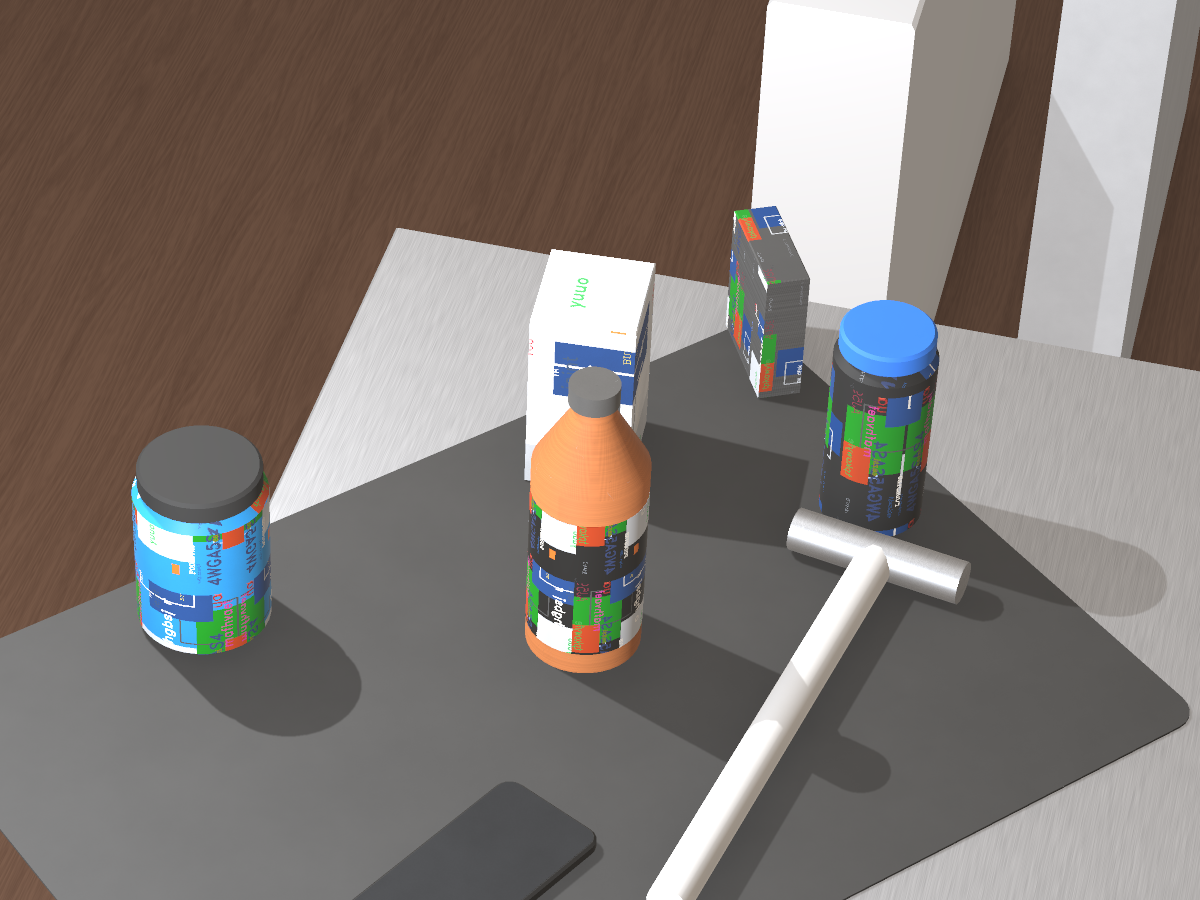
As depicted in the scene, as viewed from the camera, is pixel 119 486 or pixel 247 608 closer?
pixel 247 608

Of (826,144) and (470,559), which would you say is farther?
(826,144)

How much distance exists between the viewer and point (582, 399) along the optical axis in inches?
90.14

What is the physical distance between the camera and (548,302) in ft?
8.066

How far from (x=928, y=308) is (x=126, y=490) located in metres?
0.802

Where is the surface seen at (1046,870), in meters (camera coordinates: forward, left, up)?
(2.295, -0.253, -0.238)

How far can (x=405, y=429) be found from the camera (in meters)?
2.564

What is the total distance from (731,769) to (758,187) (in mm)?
1232

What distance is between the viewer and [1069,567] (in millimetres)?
2489

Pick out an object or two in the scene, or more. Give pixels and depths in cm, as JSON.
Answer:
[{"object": "jar", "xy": [879, 417], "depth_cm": 242.8}, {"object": "box", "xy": [588, 332], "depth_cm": 244.3}]

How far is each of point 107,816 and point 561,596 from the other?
292mm

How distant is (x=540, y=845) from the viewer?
228.1 centimetres

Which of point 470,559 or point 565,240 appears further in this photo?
point 565,240

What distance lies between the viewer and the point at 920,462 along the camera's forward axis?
2.468 meters

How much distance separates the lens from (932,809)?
232.5 cm

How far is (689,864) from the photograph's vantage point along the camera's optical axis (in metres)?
2.251

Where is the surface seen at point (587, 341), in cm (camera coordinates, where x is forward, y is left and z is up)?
(244.7, 0.8, 6.6)

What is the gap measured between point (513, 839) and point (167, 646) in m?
0.256
